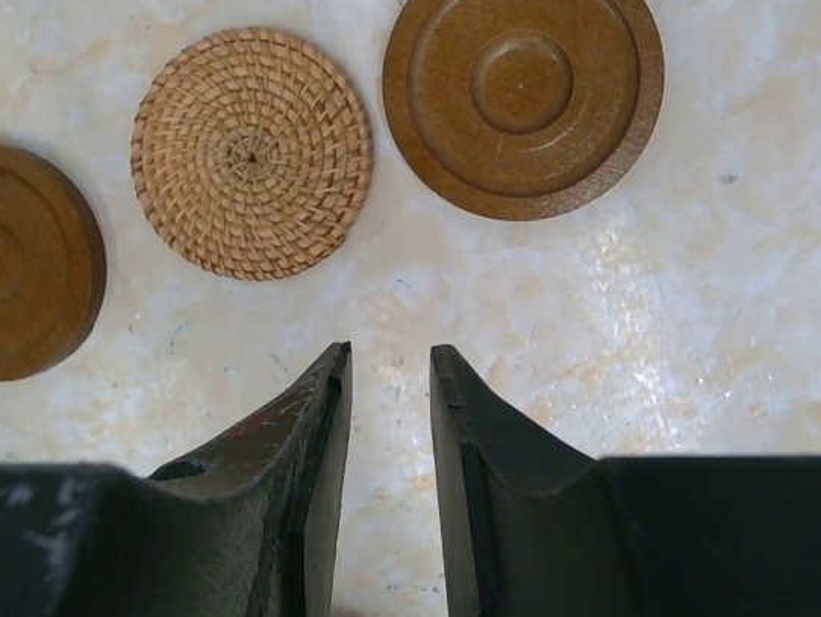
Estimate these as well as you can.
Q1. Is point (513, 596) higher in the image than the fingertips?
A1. No.

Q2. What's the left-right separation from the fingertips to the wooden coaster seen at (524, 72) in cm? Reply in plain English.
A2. Roughly 5.2 cm right for the wooden coaster seen at (524, 72).

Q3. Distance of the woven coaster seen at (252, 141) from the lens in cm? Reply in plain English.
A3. Approximately 25.1 cm.

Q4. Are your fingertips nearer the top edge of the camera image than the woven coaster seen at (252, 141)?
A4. No.

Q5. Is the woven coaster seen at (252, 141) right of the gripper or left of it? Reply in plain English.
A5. Left, judging by the image.

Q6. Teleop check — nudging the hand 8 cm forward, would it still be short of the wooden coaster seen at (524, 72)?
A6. yes

